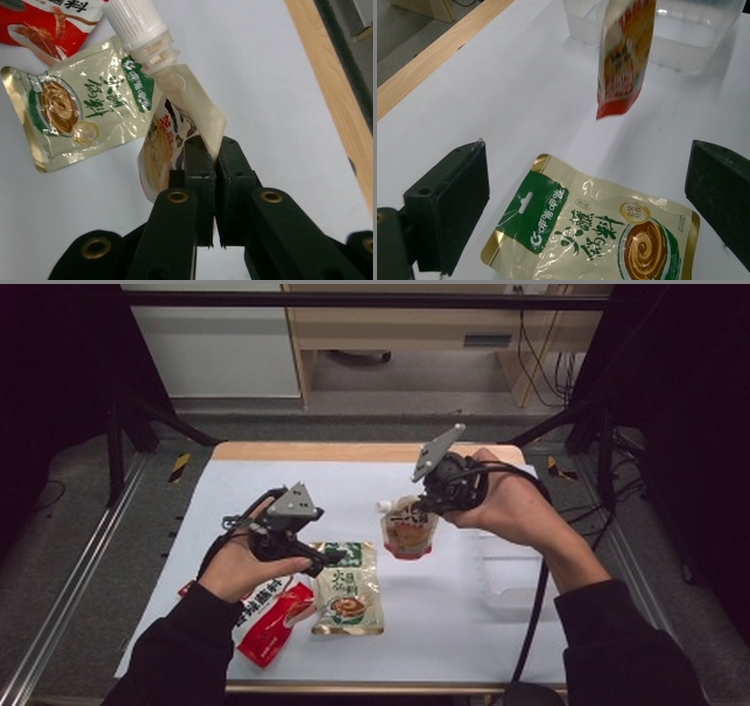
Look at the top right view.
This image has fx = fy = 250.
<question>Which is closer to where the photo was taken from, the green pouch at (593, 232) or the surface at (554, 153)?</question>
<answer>green pouch at (593, 232)</answer>
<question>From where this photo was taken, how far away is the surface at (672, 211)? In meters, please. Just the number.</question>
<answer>0.252</answer>
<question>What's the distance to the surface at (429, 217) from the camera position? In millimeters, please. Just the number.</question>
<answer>62</answer>
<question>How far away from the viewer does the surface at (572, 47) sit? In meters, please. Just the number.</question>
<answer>0.406</answer>
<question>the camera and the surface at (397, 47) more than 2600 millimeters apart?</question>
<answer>no</answer>
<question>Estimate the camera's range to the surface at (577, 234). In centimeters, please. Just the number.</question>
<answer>24.2</answer>
